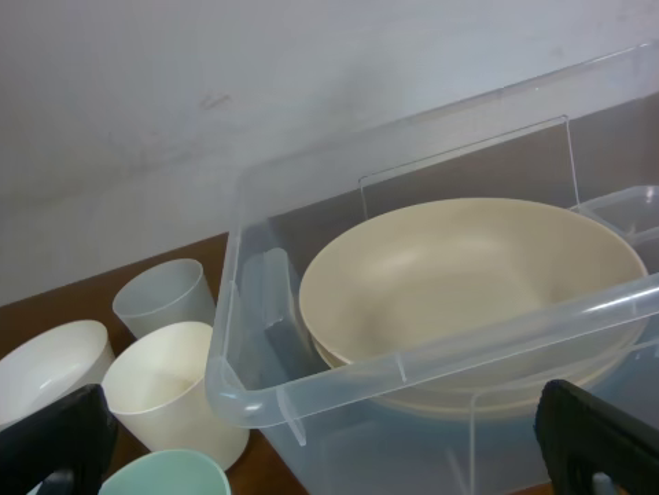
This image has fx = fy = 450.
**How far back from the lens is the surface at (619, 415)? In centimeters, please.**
approximately 7.5cm

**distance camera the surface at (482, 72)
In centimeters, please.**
approximately 58.3cm

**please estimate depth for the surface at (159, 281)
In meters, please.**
approximately 0.398m

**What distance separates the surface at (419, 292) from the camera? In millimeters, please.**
approximately 342mm

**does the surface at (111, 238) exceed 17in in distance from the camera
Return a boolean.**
true

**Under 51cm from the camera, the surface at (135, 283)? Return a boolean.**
true

